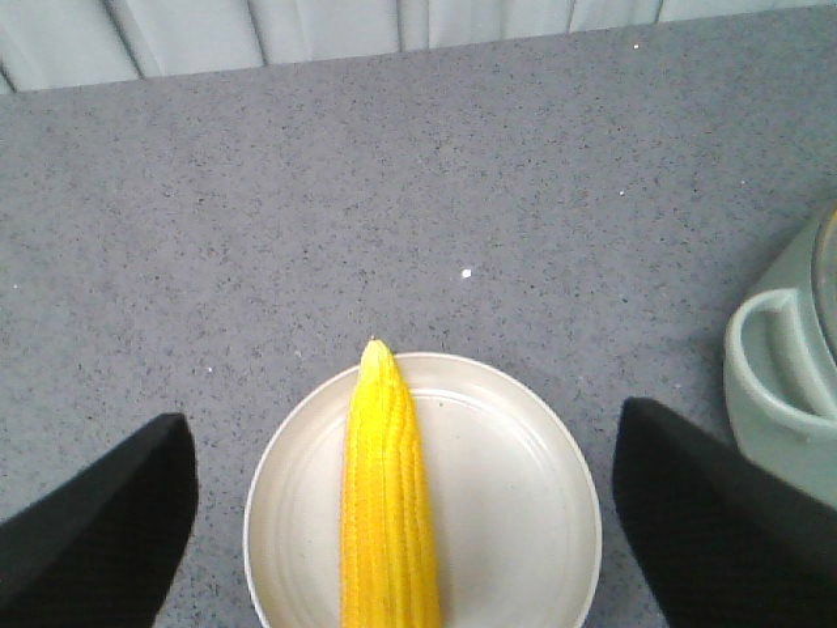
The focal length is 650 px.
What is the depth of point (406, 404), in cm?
38.0
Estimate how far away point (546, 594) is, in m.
0.35
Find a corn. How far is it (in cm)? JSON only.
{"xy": [387, 552], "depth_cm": 33.3}
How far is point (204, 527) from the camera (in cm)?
39.6
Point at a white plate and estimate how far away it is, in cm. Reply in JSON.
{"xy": [513, 491], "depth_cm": 38.6}
